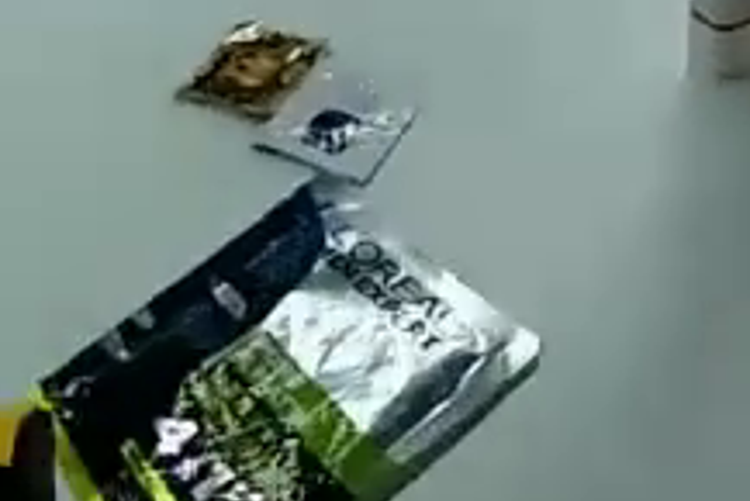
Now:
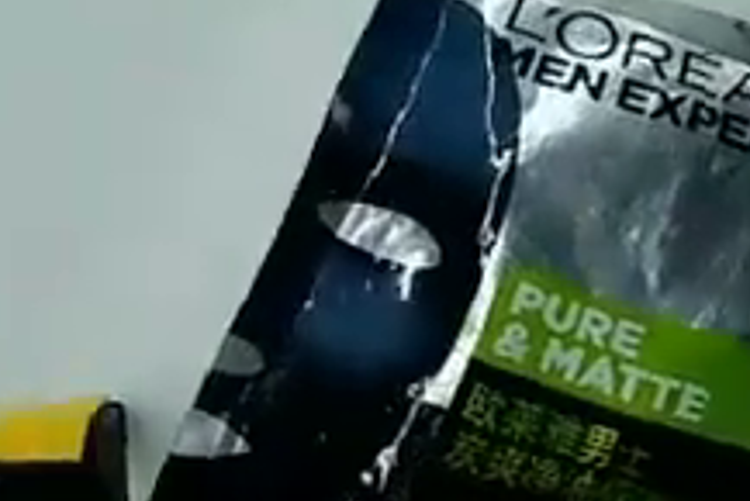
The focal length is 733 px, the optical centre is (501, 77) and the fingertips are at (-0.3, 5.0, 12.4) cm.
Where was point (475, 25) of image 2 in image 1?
[317, 230]
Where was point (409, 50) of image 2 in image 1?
[280, 228]
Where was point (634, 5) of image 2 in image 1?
[401, 248]
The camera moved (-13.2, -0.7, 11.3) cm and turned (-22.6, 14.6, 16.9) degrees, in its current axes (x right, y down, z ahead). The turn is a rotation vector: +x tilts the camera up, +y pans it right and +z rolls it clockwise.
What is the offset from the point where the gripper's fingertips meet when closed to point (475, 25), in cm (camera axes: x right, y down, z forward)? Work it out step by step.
Same point in image 1: (317, 230)
Lens distortion: small
With the camera's turn undone = (317, 230) rotated by (22.6, -14.6, -16.9) degrees = (121, 21)
Parallax in x = 121 - 475 = -354 px
Pixels from centre = 121 - 501 = -380 px
Depth = (focal length * move right - pixels from centre * move ahead) / parallax = (733 * (-13.2) - (-380) * 11.3) / (-354) = (-9675.6 - (-4294)) / (-354) = -5381.6 / (-354) = 15.2 cm
Right of the camera = (x - centre x) * depth / focal length = (475 - 501) * 15.2 / 733 = -0.5 cm
Down from the camera = (y - centre y) * depth / focal length = (25 - 77) * 15.2 / 733 = -1.1 cm
From the fingertips = (right, down, depth) - fingertips = (-0.5, -1.1, 15.2) - (-0.3, 5.0, 12.4) = (-0.2, -6.1, 2.8) cm
Would closing now pinch that exact spot? no
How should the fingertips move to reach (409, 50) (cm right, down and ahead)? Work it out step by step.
Same point in image 1: (280, 228)
Lens distortion: small
With the camera's turn undone = (280, 228) rotated by (22.6, -14.6, -16.9) degrees = (79, 32)
Parallax in x = 79 - 409 = -330 px
Pixels from centre = 79 - 501 = -422 px
Depth = (focal length * move right - pixels from centre * move ahead) / parallax = (733 * (-13.2) - (-422) * 11.3) / (-330) = (-9675.6 - (-4768.6)) / (-330) = -4907 / (-330) = 14.9 cm
Right of the camera = (x - centre x) * depth / focal length = (409 - 501) * 14.9 / 733 = -1.9 cm
Down from the camera = (y - centre y) * depth / focal length = (50 - 77) * 14.9 / 733 = -0.5 cm
From the fingertips = (right, down, depth) - fingertips = (-1.9, -0.5, 14.9) - (-0.3, 5.0, 12.4) = (-1.6, -5.5, 2.5) cm
Would closing now pinch that exact spot? no
